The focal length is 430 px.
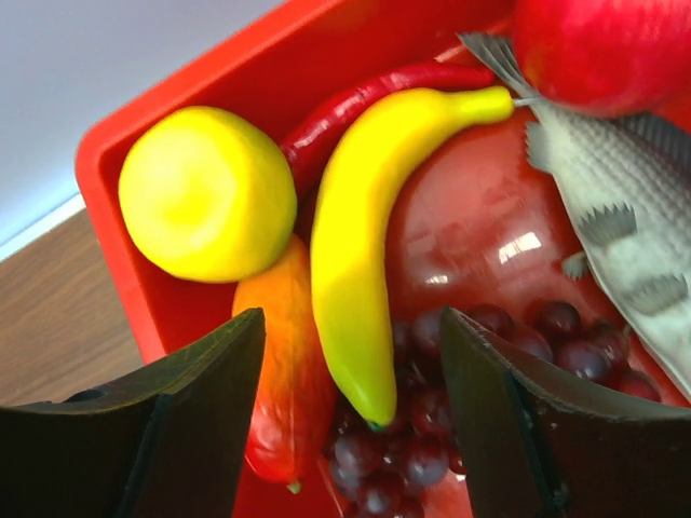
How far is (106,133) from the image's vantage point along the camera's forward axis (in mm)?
184

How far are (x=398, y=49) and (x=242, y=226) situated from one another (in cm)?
11.3

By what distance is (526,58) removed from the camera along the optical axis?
17.8 centimetres

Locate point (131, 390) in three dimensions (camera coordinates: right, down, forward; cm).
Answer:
(-4.1, 2.3, 7.7)

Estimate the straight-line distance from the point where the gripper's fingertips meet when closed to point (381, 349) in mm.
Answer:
30

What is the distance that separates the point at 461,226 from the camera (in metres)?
0.222

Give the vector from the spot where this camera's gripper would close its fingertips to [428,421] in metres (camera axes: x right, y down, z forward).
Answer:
(0.032, 0.046, 0.024)

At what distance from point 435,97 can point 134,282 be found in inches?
6.28

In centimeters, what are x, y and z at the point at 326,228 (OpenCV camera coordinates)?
(-1.2, -1.6, 18.2)

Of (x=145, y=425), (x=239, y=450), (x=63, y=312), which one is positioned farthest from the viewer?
(x=63, y=312)

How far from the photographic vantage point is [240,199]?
16.0 cm

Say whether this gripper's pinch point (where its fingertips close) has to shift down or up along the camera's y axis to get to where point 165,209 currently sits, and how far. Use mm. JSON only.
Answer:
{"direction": "up", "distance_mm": 40}

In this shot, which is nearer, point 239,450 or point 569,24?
point 239,450

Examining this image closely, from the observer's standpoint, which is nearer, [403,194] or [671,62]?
[671,62]

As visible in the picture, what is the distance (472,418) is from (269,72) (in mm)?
153

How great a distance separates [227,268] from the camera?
0.570 feet

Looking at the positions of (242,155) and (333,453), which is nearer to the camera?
(242,155)

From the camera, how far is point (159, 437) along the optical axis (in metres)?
0.070

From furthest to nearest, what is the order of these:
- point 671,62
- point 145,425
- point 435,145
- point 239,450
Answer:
point 435,145 → point 671,62 → point 239,450 → point 145,425

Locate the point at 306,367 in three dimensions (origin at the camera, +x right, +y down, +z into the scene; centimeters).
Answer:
(-2.0, 4.2, 17.7)

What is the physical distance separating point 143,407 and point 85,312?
262mm

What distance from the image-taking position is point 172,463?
7.5cm

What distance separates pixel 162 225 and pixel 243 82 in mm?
68

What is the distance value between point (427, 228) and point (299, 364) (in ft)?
0.327

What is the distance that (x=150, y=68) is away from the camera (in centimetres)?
23.4

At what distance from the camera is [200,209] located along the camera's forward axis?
163 millimetres

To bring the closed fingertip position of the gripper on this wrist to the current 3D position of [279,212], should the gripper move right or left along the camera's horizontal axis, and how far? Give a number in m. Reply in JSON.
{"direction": "left", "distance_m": 0.029}
